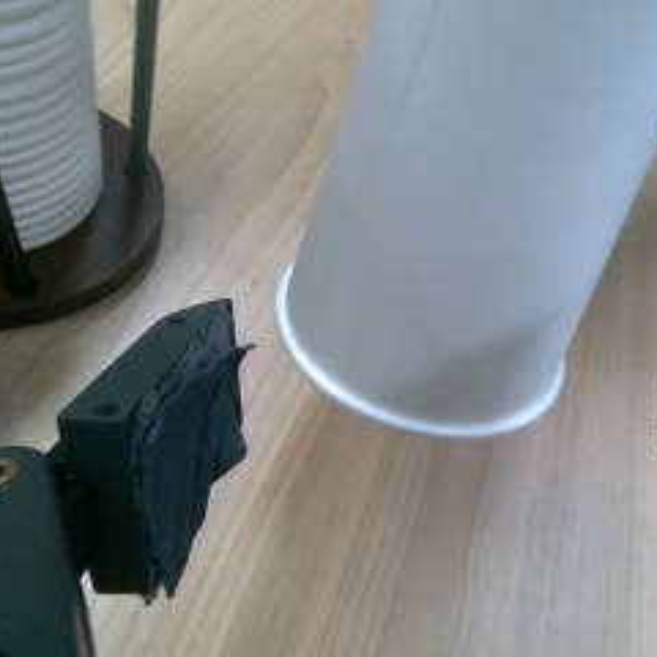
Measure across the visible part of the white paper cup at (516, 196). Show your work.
Actual size ≈ 5.6 cm
Endpoints: (342, 124), (615, 238)
Size in pixels = √((615 - 342)² + (238 - 124)²) = 296 px
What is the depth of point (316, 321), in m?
0.129
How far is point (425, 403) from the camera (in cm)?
12.5
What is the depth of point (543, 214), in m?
0.103
